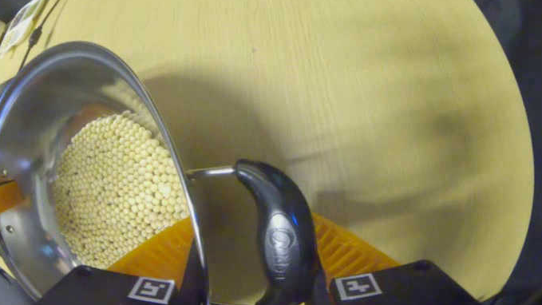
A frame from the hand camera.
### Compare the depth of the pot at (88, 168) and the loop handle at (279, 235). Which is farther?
The pot

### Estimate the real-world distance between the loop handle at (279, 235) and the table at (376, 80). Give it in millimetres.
168 millimetres

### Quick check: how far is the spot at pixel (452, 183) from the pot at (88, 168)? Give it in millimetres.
326 millimetres

